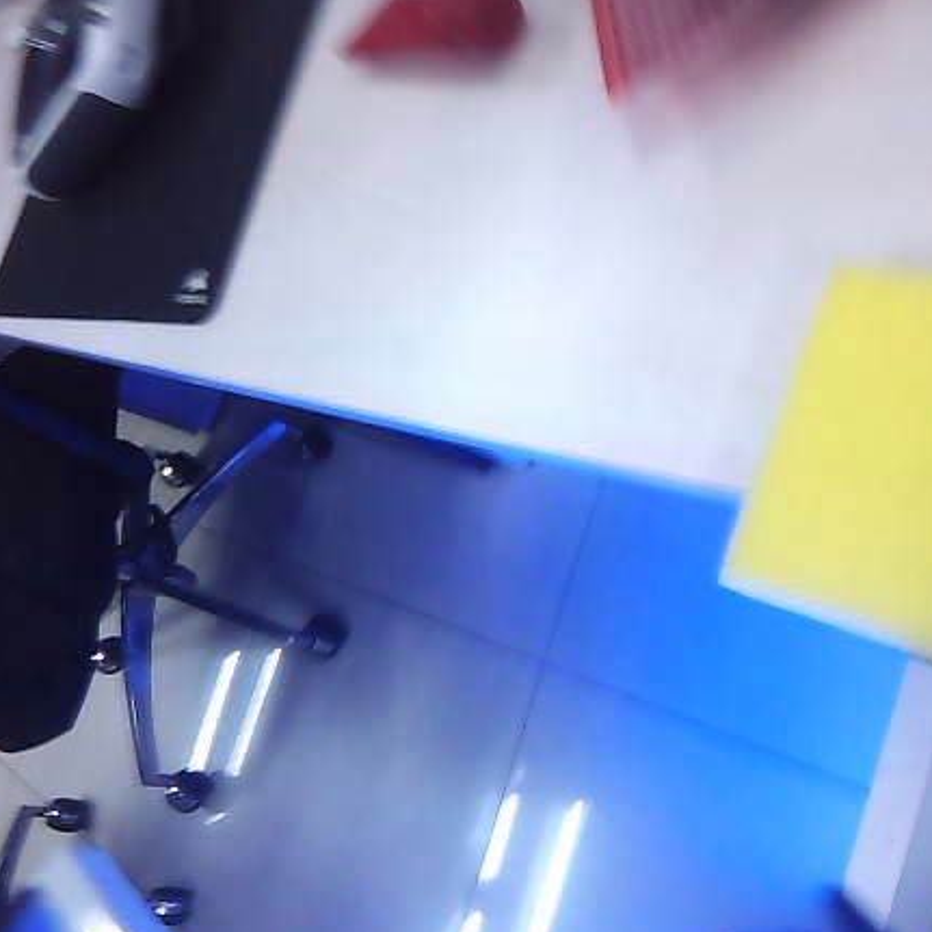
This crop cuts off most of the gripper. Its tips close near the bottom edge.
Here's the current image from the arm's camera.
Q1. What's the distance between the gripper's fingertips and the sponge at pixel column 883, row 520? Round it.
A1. 8 inches.

